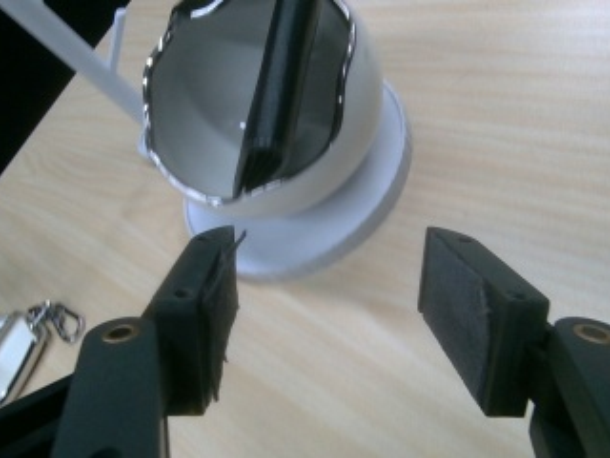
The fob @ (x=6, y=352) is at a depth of 320 mm.
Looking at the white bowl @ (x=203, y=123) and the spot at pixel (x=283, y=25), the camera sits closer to the spot at pixel (x=283, y=25).
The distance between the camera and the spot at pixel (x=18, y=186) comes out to 478 mm.
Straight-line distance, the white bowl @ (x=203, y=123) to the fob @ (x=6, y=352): 244 mm.
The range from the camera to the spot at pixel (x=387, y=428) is 197 mm.
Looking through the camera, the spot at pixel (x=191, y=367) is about 72 mm away.
